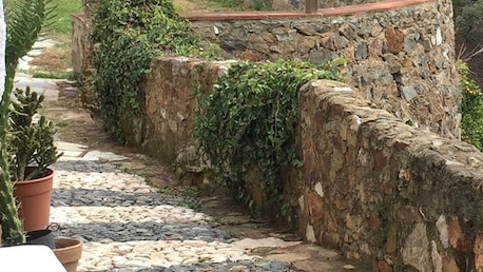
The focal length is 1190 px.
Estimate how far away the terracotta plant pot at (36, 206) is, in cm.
490.6
